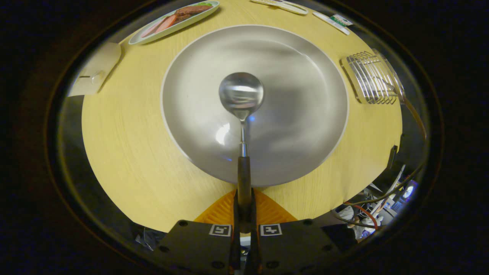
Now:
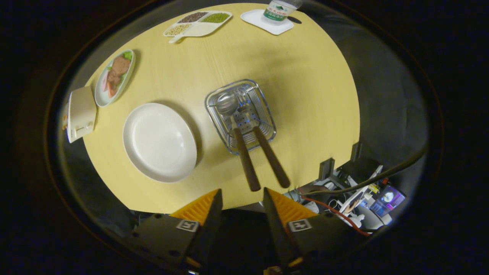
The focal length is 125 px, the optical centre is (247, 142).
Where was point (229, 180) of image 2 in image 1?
[346, 167]
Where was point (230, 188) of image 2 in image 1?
[342, 181]
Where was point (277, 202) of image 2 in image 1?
on the gripper
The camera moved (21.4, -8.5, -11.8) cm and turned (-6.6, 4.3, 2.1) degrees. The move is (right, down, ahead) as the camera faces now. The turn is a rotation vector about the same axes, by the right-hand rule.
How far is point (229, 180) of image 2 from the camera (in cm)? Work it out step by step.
Same point in image 1: (346, 167)
Lens distortion: too large to triangulate
Depth ~ 30.7 cm
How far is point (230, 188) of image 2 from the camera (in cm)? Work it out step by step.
Same point in image 1: (342, 181)
Lens distortion: too large to triangulate
Depth ~ 31.6 cm
